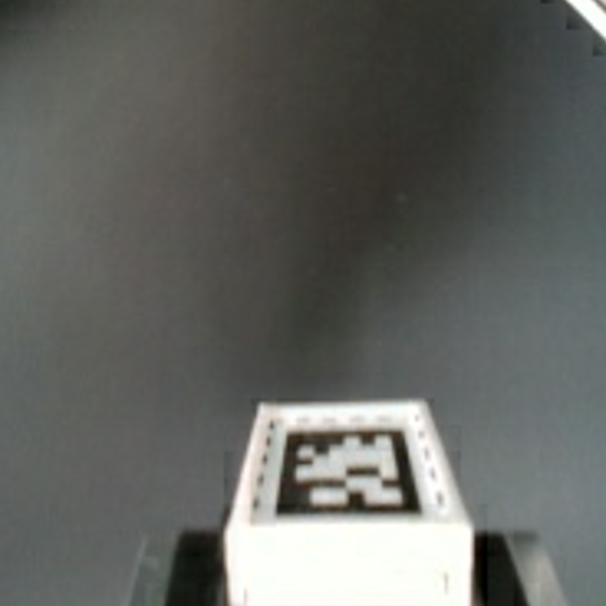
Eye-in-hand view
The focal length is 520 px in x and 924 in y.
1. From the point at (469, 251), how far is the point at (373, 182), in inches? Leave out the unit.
0.9
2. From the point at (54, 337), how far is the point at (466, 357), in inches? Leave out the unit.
3.8
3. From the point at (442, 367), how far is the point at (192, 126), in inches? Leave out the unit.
2.6
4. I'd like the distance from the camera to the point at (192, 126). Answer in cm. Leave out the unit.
11.5
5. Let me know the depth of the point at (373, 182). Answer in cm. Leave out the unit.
11.7
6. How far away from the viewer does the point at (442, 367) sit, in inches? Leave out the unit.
4.8
